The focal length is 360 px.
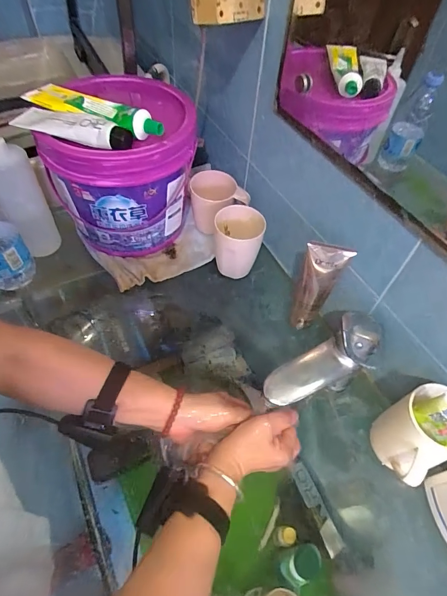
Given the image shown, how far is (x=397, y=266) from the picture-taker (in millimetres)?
406

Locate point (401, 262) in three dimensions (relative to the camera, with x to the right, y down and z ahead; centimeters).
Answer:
(19.9, -4.0, 40.0)

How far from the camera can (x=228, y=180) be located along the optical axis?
631 millimetres

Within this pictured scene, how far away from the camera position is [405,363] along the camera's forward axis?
44.3 centimetres

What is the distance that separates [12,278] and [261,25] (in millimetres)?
521

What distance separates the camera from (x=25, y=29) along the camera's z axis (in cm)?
113.6

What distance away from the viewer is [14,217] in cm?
54.3

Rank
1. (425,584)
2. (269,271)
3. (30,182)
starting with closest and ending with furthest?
(425,584) < (30,182) < (269,271)

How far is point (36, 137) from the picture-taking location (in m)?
0.477

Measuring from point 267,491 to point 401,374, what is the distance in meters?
0.470

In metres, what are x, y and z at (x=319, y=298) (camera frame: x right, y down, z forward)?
(0.137, 0.001, 0.511)

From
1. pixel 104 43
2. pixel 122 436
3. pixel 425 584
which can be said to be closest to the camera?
pixel 425 584

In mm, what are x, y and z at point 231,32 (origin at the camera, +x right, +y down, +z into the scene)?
(13, -470, 635)

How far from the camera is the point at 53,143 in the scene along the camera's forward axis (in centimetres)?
46.0

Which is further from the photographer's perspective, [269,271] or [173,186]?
[269,271]

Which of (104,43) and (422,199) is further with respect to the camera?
(104,43)

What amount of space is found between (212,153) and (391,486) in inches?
28.08

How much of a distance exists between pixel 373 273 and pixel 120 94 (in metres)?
0.499

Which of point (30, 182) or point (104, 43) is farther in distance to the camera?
point (104, 43)

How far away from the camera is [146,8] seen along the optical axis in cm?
86.4

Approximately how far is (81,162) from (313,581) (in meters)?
0.712

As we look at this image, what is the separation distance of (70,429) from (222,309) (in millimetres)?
284

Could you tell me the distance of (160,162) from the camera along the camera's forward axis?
1.575 ft
